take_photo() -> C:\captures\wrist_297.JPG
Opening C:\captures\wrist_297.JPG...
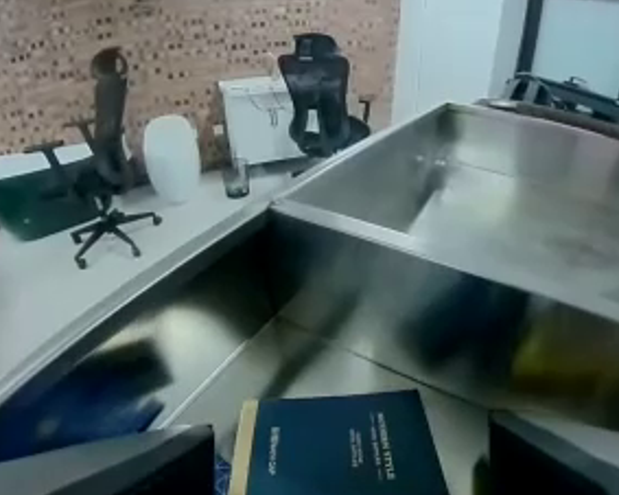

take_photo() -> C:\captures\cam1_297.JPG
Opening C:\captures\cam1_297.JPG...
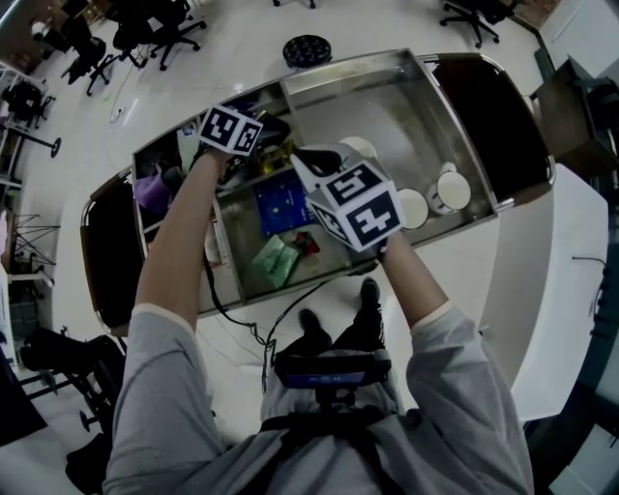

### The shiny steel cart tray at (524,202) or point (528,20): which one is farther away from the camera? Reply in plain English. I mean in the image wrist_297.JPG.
It would be point (528,20).

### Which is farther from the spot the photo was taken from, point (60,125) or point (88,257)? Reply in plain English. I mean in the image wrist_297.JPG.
I think point (60,125).

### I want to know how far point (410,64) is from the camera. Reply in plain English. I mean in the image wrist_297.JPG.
It's about 3.10 metres away.

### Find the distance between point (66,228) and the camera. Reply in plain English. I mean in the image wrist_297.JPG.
Around 2.37 metres.

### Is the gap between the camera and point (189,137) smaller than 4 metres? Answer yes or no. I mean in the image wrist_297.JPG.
Yes.

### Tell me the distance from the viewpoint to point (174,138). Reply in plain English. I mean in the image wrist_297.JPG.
Roughly 2.48 metres from the viewpoint.

